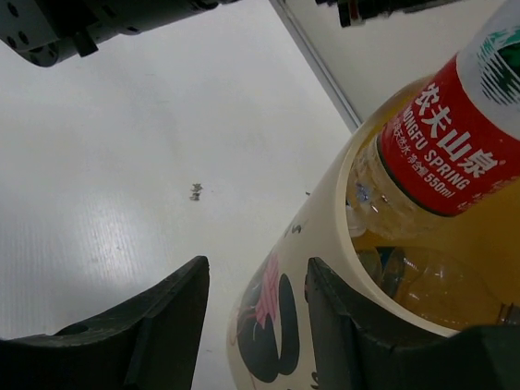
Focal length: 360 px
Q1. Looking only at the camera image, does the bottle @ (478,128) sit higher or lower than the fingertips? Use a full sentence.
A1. The bottle @ (478,128) is higher in the camera image.

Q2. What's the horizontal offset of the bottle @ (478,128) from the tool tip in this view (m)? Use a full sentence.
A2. For the fingers to line up with the bottle @ (478,128), the hand should shift 0.086 meters right.

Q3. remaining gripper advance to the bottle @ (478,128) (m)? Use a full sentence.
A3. Counting only the direction the gripper points, the bottle @ (478,128) is ahead of the jaw tips by 0.036 meters.

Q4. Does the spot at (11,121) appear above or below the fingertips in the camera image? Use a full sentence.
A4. The spot at (11,121) appears above the fingertips in the camera image.

